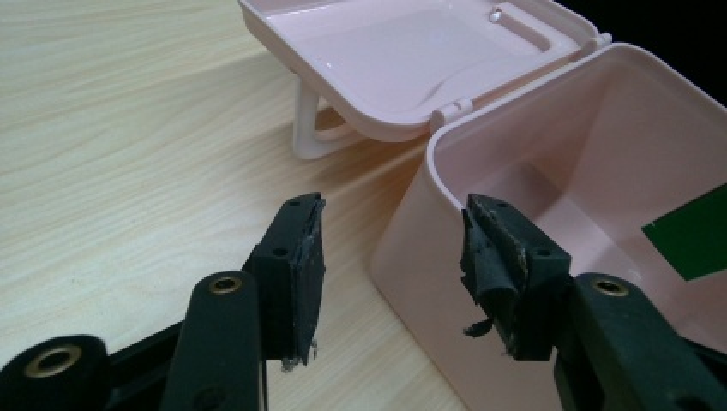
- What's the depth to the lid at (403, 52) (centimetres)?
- About 25.1 centimetres
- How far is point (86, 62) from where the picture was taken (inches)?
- About 11.8 inches
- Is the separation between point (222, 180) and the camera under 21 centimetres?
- No
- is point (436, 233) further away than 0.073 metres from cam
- Yes
